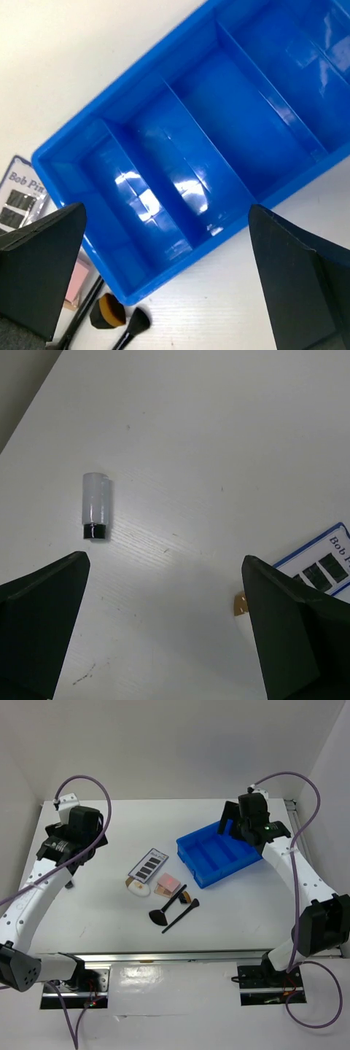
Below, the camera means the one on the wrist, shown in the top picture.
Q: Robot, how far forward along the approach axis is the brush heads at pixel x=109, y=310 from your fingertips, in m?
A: 0.017 meters.
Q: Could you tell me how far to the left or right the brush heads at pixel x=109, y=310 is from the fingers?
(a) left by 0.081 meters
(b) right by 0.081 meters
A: (a) left by 0.081 meters
